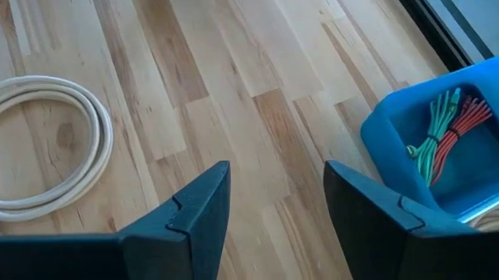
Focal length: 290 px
[INFO] L/R of the blue bin at (486, 162) w.r.t. gripper: Right
